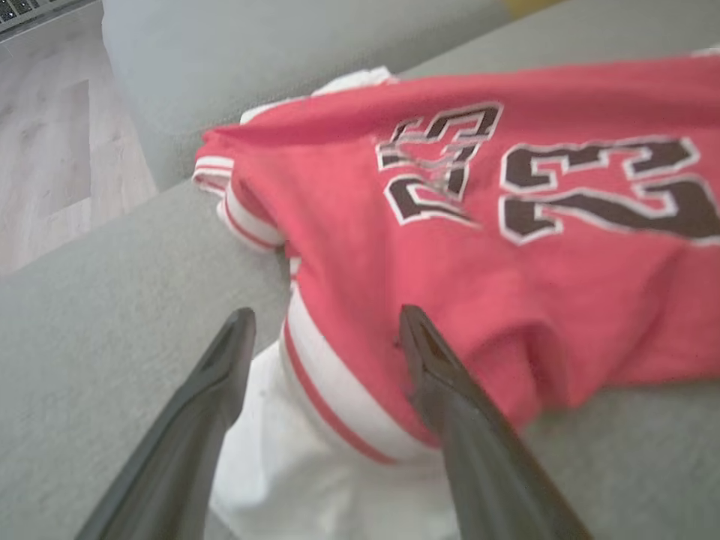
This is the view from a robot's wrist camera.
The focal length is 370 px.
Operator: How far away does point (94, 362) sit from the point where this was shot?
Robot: Maybe 17.6 cm.
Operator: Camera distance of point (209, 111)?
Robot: 42.6 cm, roughly.
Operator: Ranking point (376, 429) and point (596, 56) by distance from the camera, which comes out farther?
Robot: That would be point (596, 56).
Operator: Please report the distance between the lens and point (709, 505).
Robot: 11.3 cm or so.
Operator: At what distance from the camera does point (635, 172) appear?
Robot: It's 17.8 cm away.
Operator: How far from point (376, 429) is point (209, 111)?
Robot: Around 44.4 cm.
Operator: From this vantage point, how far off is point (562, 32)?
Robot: Looks like 30.5 cm.
